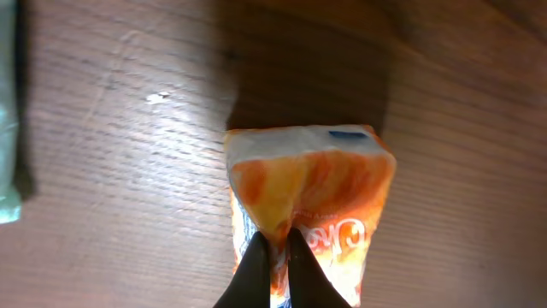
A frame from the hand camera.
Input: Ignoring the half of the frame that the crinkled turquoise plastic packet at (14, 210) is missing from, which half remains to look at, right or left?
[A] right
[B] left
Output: B
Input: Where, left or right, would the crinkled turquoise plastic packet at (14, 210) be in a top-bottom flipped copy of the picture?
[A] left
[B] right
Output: A
